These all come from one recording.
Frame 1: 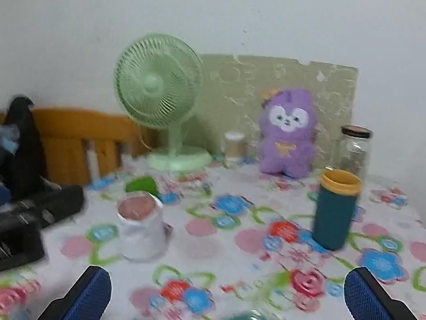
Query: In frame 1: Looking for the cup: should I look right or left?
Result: right
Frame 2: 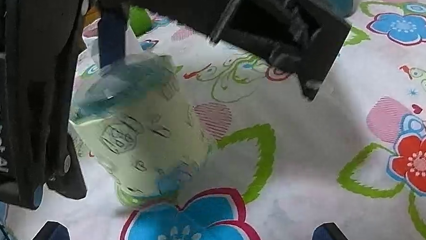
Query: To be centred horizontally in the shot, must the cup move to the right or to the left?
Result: right
